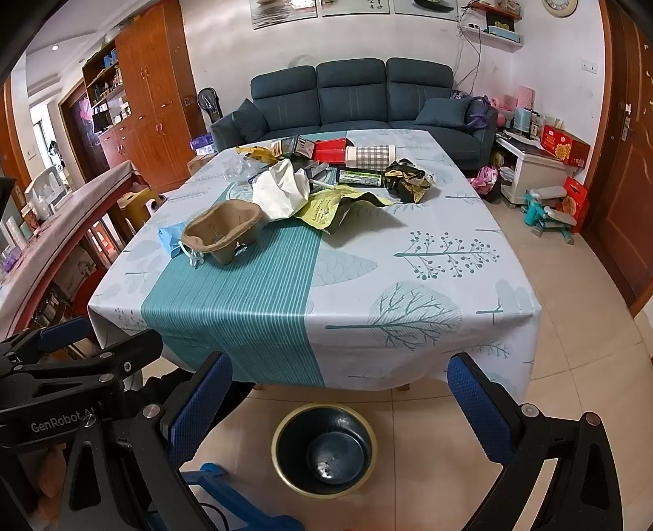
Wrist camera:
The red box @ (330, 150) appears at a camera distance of 20.5 inches.
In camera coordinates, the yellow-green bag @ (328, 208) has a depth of 12.6 inches.
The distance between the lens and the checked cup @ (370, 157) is 18.0 inches.
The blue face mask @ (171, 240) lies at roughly 15.4 inches from the camera.
